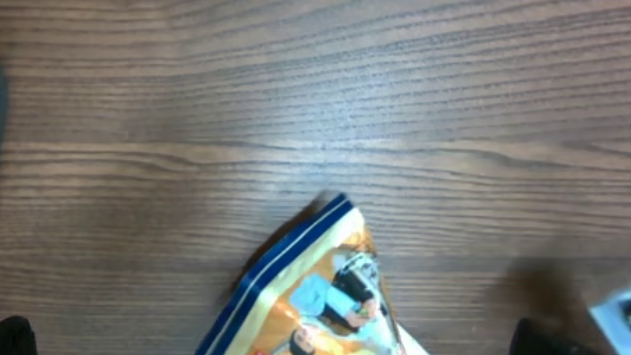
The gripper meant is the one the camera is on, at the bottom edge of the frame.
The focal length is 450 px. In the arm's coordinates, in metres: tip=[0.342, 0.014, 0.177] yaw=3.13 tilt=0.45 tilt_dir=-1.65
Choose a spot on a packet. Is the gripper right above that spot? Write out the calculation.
Packet: at (307, 340)
Spot straight below the gripper: (252, 237)
Offset right in the picture ≈ 0.031 m
Offset up in the picture ≈ -0.054 m
Picture right, in the arm's axes = (cos(yaw), sin(yaw)) = (cos(3.13), sin(3.13)) = (-1.000, 0.012)
Picture up, in the arm's axes = (-sin(yaw), cos(yaw)) = (-0.012, -1.000)
Move = offset right × picture right + offset up × picture up = 0.031 × (-1.000, 0.012) + (-0.054) × (-0.012, -1.000) = (-0.030, 0.054) m
New position = tip + move = (0.342, 0.014) + (-0.030, 0.054) = (0.312, 0.068) m
Distance to move = √((-0.030)² + 0.054²) = 0.062 m
Lined up (within 0.02 m)? 0.062 ≥ 0.02, so no
